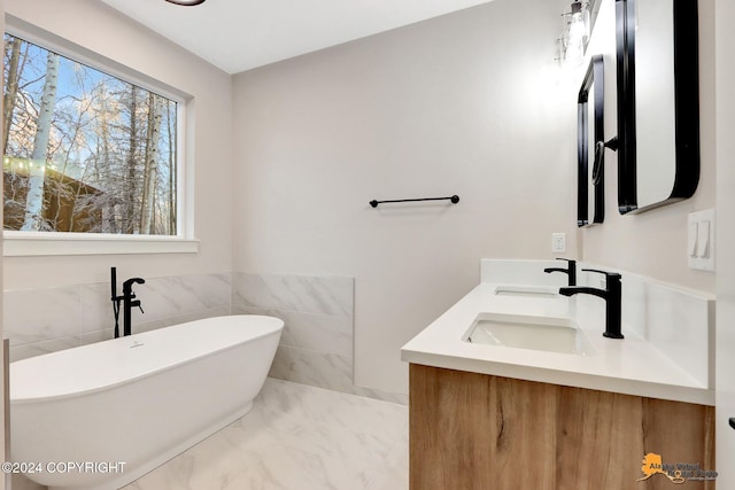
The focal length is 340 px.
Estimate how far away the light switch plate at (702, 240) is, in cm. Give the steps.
Endpoints: (701, 210), (701, 270)
Actual size ~ 11.4 cm
Size in the image = 270 - 210 = 60 px
Depth = focal length * actual size / size in the image = 340 * 11.4 / 60 = 64.6 cm
